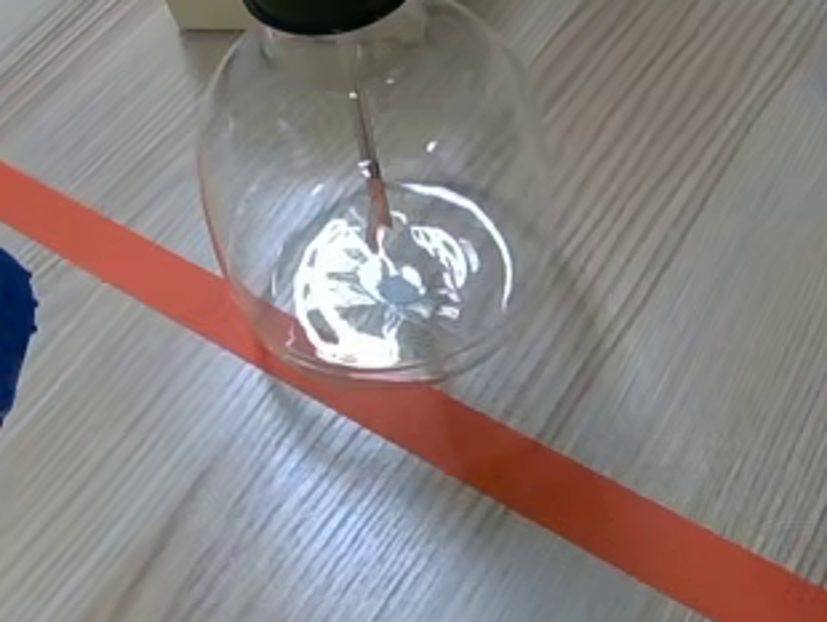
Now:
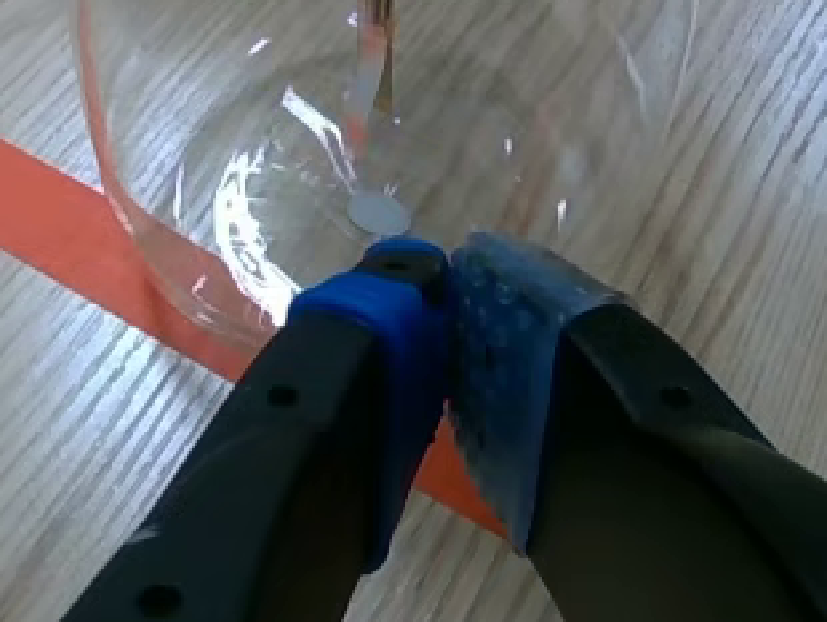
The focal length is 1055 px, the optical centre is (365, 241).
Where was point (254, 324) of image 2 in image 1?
[322, 360]
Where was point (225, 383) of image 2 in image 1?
[302, 395]
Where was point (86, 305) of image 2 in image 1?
[221, 351]
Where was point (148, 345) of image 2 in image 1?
[256, 374]
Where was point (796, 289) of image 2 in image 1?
[669, 328]
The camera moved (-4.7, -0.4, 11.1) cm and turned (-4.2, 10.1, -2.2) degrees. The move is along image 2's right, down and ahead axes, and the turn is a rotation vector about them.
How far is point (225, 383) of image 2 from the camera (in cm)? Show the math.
Match in image 1: (302, 395)
Lens distortion: small
Corrected for the turn = (302, 395) rotated by (4.2, -10.1, 2.2) degrees = (108, 313)
Parallax in x = 108 - 225 = -117 px
Pixels from centre = 108 - 365 = -257 px
Depth = (focal length * move right - pixels from centre * move ahead) / parallax = (1055 * (-4.7) - (-257) * 11.1) / (-117) = (-4958.5 - (-2852.7)) / (-117) = -2105.8 / (-117) = 18.0 cm
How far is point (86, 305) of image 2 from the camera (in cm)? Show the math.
Match in image 1: (221, 351)
Lens distortion: small
Corrected for the turn = (221, 351) rotated by (4.2, -10.1, 2.2) degrees = (23, 267)
Parallax in x = 23 - 86 = -63 px
Pixels from centre = 23 - 365 = -342 px
Depth = (focal length * move right - pixels from centre * move ahead) / parallax = (1055 * (-4.7) - (-342) * 11.1) / (-63) = (-4958.5 - (-3796.2)) / (-63) = -1162.3 / (-63) = 18.4 cm
